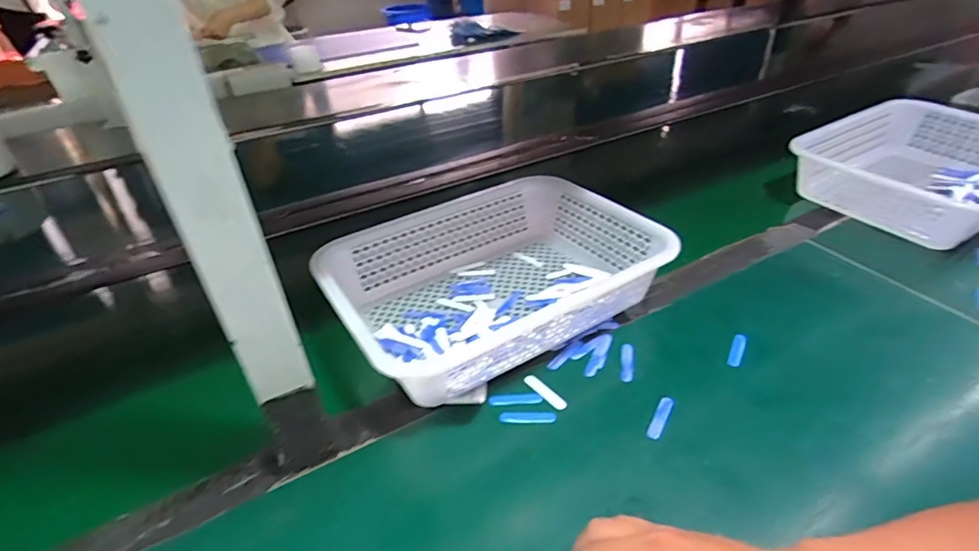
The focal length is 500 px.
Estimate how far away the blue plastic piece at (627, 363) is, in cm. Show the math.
Edge pixels: (627, 343), (627, 382)
True span ~ 4.0 cm
Span in the image = 382 - 343 = 39 px
Depth = focal length * true span / span in the image = 500 * 4.0 / 39 = 51.3 cm
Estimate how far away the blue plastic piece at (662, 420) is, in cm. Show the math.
Edge pixels: (669, 397), (651, 439)
True span ~ 4.3 cm
Span in the image = sqrt((669 - 651)**2 + (439 - 397)**2) = 46 px
Depth = focal length * true span / span in the image = 500 * 4.3 / 46 = 46.7 cm
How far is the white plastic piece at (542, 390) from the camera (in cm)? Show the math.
Edge pixels: (526, 376), (564, 409)
True span ~ 5.0 cm
Span in the image = sqrt((564 - 526)**2 + (409 - 376)**2) = 50 px
Depth = focal length * true span / span in the image = 500 * 5.0 / 50 = 50.0 cm
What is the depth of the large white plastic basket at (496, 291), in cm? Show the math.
Edge pixels: (380, 373), (636, 212)
True span ~ 35.5 cm
Span in the image = sqrt((636 - 380)**2 + (373 - 212)**2) = 302 px
Depth = focal length * true span / span in the image = 500 * 35.5 / 302 = 58.8 cm
